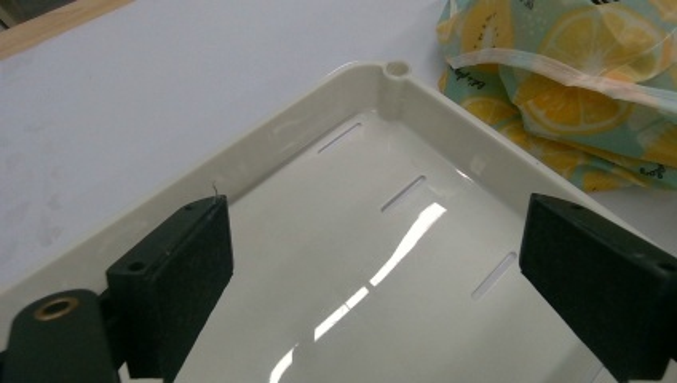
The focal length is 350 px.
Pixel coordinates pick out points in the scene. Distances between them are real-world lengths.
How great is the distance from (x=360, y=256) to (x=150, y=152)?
15.4 centimetres

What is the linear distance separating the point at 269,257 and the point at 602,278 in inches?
5.86

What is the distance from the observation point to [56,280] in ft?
0.522

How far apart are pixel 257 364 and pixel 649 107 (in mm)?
201

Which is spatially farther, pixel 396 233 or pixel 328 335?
pixel 396 233

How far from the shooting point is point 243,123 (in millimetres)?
235

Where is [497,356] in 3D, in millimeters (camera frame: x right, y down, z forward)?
(72, 75, 157)

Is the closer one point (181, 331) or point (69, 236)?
point (181, 331)

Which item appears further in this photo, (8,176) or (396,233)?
(8,176)

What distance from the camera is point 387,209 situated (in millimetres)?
197

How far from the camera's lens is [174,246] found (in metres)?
0.070

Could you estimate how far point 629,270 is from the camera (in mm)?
64

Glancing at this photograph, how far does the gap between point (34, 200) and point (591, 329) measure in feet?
0.922

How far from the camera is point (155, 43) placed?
28.1 centimetres

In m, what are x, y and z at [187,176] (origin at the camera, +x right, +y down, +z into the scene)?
(-0.077, -0.008, 0.175)

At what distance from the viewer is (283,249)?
18.8cm

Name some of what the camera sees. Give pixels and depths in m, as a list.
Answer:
- tray (376,216): 0.195 m

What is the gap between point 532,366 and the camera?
15.4 centimetres
